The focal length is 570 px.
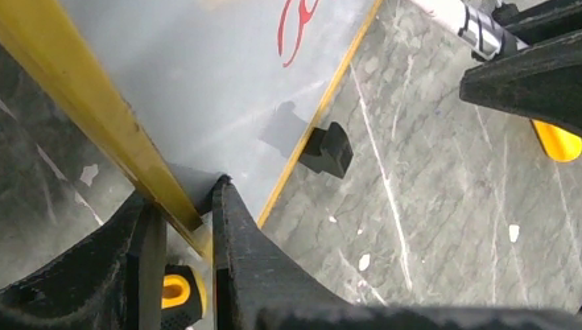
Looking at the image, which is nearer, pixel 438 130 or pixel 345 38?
pixel 345 38

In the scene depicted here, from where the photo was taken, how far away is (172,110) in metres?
0.099

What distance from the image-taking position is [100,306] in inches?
2.67

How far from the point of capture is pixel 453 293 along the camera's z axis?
322 millimetres

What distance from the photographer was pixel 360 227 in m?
0.290

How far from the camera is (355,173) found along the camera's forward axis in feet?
0.949

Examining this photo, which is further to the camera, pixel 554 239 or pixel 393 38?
pixel 554 239

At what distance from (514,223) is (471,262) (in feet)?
0.128

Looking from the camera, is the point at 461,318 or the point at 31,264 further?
the point at 31,264

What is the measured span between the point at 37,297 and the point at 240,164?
9.2 centimetres

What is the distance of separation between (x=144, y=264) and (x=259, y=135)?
78mm

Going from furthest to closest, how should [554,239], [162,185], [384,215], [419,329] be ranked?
[554,239], [384,215], [162,185], [419,329]

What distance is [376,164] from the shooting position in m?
0.296

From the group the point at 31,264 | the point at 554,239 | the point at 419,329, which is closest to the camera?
the point at 419,329

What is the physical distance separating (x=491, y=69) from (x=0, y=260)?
0.182m

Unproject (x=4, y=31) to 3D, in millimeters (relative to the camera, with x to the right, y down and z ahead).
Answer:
(-30, -14, 56)

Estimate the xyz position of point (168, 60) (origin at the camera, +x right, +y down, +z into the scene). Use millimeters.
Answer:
(-20, -17, 89)

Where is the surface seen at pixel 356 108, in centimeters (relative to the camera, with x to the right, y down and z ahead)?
(3.2, -2.8, 29.0)

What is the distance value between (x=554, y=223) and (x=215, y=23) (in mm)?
321

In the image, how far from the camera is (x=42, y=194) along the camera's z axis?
211 mm

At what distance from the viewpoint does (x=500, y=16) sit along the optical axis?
33.0 cm

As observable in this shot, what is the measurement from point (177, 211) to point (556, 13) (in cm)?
12.6

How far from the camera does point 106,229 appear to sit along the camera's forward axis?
0.102 m
